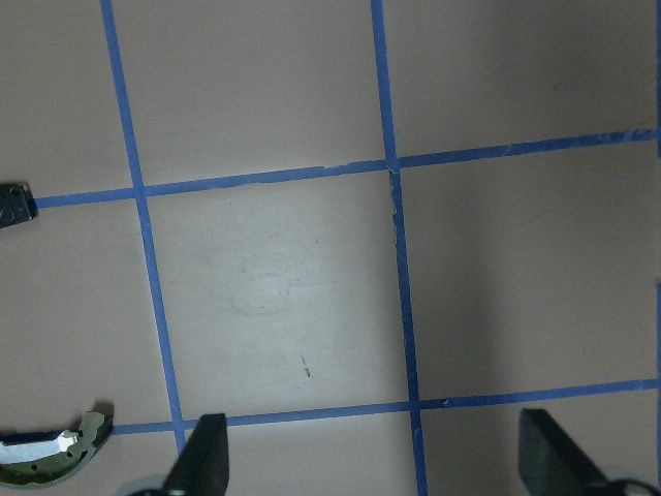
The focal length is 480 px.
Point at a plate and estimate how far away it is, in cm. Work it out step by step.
Location: (16, 204)
Edge pixels: (19, 181), (19, 223)
Apparent size = 223 − 181 = 42 px
Actual size ≈ 4.0 cm
Depth = focal length × actual size ÷ apparent size = 480 × 4.0 ÷ 42 = 45.7 cm
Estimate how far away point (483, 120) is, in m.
0.431
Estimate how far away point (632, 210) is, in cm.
43.8
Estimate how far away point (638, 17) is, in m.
0.412
